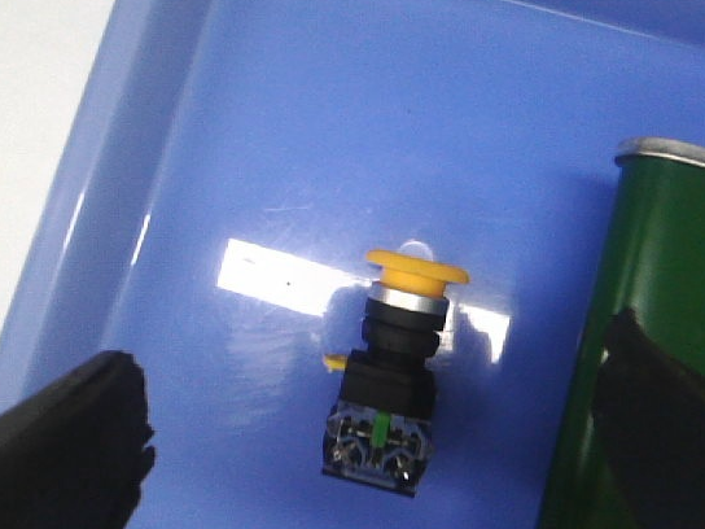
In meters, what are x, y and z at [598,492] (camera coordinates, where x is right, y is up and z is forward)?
(0.067, -0.062, 0.176)

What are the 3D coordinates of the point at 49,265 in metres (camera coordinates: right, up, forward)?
(-0.106, 0.000, 0.227)

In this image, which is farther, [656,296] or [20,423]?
[656,296]

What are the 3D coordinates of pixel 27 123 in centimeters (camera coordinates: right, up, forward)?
(-13.2, 5.7, 26.2)

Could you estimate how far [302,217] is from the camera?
10.03 inches

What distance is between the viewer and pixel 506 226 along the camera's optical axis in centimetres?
24.9

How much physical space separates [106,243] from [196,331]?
47 millimetres

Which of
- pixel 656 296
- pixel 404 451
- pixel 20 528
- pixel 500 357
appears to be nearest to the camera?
pixel 20 528

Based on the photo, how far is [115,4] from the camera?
23.5cm

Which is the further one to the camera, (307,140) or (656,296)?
(307,140)

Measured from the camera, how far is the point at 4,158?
261 millimetres

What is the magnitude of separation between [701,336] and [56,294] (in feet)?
0.683

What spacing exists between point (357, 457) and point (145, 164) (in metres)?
0.136

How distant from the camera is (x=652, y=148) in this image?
185 mm

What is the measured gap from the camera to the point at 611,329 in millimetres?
106

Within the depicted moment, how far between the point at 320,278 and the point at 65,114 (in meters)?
0.124

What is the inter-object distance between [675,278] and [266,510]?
6.57 inches

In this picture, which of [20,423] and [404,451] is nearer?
[20,423]

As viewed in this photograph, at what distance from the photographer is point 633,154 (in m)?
0.190

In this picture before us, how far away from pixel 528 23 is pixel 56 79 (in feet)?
0.635

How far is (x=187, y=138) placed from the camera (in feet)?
0.846

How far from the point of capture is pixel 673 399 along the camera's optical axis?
0.269 ft

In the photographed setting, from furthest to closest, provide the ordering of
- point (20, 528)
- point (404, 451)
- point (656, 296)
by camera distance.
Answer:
point (404, 451) > point (656, 296) > point (20, 528)
